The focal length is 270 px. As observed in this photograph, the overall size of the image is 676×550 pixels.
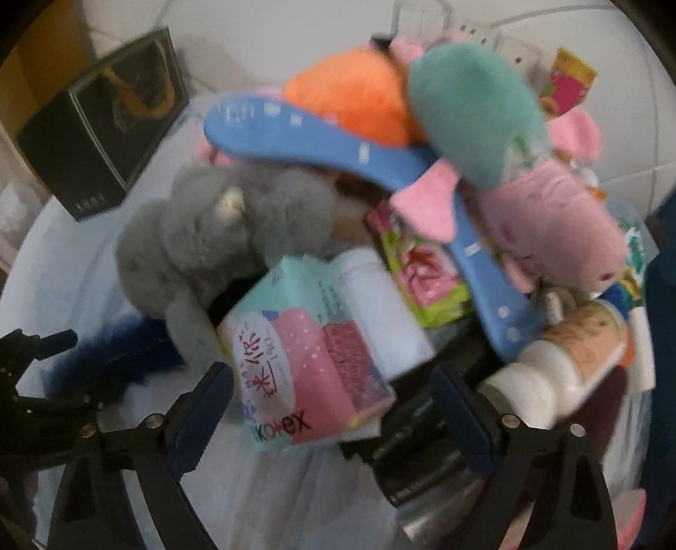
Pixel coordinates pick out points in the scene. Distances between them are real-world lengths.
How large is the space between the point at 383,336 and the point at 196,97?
1.840 ft

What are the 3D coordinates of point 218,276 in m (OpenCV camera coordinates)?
(-0.066, 0.000, 0.138)

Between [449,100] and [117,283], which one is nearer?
[449,100]

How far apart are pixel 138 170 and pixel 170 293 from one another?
23.8cm

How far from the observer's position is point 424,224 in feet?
0.509

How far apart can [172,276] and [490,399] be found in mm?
183

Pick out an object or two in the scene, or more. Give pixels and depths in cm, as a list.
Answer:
- pink packet [306,366]: 10.7 cm

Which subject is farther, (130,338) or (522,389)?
(130,338)

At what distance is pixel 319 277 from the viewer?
134 millimetres

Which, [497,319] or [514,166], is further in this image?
[497,319]

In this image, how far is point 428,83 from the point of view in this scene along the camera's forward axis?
0.391 feet

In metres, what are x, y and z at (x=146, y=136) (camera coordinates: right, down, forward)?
(-0.250, -0.189, 0.250)

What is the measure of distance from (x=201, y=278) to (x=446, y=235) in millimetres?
148

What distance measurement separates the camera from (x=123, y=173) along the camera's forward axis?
0.220m

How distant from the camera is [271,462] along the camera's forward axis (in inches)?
5.34

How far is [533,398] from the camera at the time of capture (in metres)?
0.090

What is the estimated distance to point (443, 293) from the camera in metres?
0.162

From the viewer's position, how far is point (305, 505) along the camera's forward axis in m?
0.121
